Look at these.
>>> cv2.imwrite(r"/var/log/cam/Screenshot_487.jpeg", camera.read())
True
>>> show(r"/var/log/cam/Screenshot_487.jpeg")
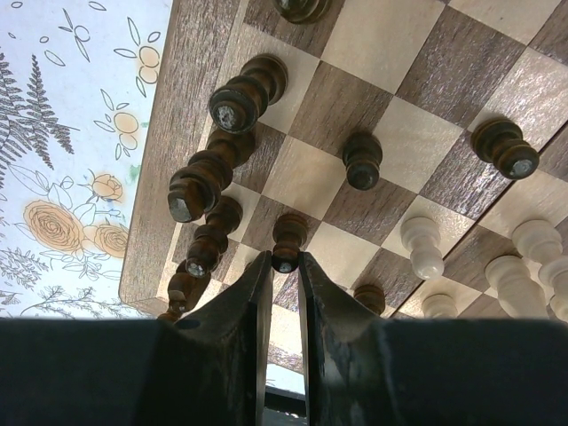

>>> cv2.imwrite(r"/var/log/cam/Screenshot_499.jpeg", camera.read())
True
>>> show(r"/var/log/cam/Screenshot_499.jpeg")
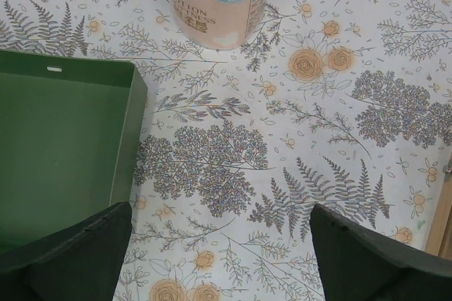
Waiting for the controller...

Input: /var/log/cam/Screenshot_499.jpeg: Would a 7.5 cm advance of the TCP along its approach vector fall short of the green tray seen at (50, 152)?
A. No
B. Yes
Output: B
